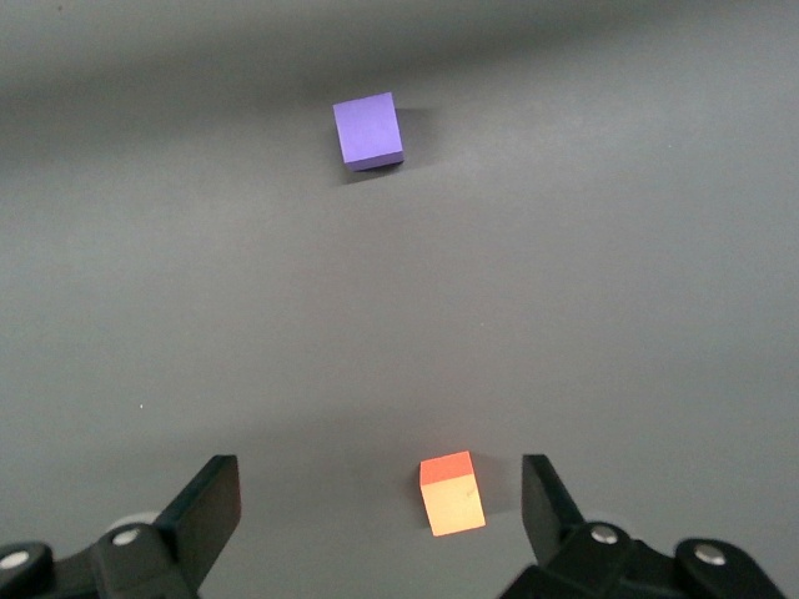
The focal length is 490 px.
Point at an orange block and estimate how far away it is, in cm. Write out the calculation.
Location: (451, 493)
Edge pixels: (442, 457), (459, 531)
Span in the image = sqrt((459 - 442)^2 + (531 - 457)^2) = 76 px
Physical span: about 8.3 cm
Distance from the camera = focal length * physical span / span in the image = 490 * 8.3 / 76 = 53.5 cm
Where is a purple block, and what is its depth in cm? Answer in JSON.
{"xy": [370, 130], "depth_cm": 50.0}
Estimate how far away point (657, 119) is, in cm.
53.7
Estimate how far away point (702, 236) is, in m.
0.550
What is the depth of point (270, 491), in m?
0.606
